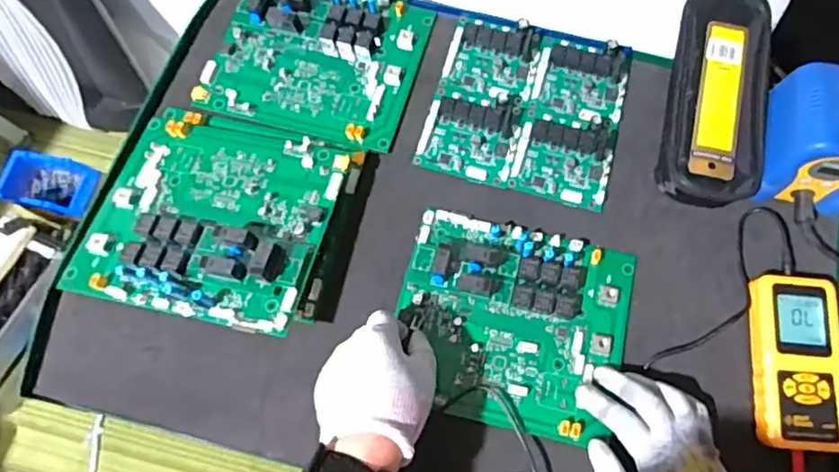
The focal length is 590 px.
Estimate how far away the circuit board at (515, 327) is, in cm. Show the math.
Endpoints: (397, 301), (623, 354)
True size ≈ 20.2 cm
Apparent size = sqrt((623 - 397)^2 + (354 - 301)^2) = 232 px
Depth = focal length * true size / apparent size = 590 * 20.2 / 232 = 51.4 cm
